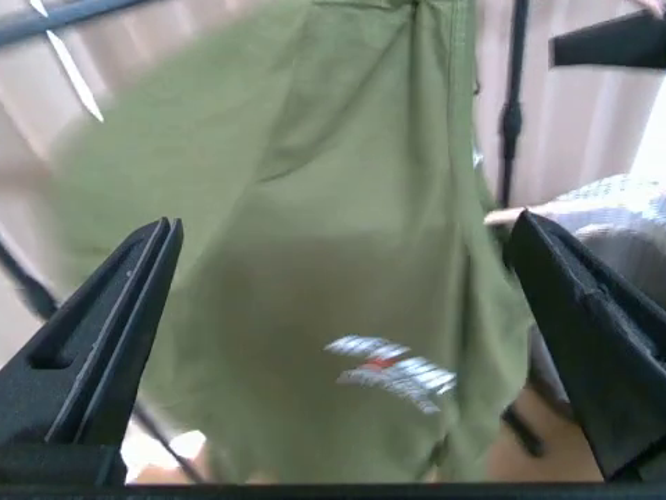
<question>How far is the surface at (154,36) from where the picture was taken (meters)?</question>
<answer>It's roughly 0.693 meters from the lens.</answer>
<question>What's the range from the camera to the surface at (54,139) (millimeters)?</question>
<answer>713 millimeters from the camera.</answer>
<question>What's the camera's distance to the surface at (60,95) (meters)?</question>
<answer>I'd say 0.667 meters.</answer>
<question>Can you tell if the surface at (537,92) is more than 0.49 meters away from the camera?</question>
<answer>yes</answer>
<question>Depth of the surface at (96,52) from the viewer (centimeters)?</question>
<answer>66.2 centimeters, roughly.</answer>
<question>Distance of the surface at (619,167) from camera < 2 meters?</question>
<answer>yes</answer>
